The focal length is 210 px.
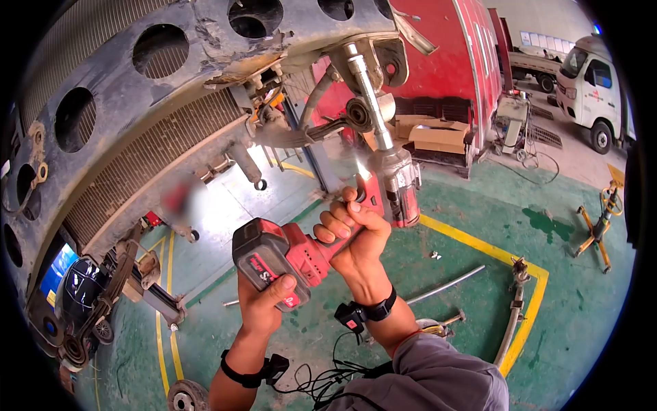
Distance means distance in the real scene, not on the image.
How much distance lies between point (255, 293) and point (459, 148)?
2494 millimetres

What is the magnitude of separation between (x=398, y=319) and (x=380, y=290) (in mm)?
78

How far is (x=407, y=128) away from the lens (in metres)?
2.706

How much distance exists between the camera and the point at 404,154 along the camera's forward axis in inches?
10.35

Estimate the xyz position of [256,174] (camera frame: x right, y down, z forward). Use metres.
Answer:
(-0.185, -0.061, 0.586)

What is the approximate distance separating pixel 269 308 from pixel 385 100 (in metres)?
0.339

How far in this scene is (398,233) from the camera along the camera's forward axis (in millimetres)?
1982

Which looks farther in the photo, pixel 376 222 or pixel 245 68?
pixel 376 222

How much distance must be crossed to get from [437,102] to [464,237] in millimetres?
1801

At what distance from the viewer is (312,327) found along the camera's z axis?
4.759 feet

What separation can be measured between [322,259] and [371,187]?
4.46 inches

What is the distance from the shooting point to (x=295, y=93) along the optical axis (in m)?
1.114

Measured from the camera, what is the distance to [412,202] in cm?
28.2

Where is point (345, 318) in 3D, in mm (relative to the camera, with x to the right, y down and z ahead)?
(39, 195, 293)

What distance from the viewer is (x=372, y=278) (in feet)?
0.949

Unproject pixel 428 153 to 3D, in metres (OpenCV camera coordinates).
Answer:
(1.349, -0.529, 2.351)

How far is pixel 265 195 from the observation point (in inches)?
142.45

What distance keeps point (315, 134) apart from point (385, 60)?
0.227m

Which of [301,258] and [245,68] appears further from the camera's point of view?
[301,258]

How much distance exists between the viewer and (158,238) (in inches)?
148.19
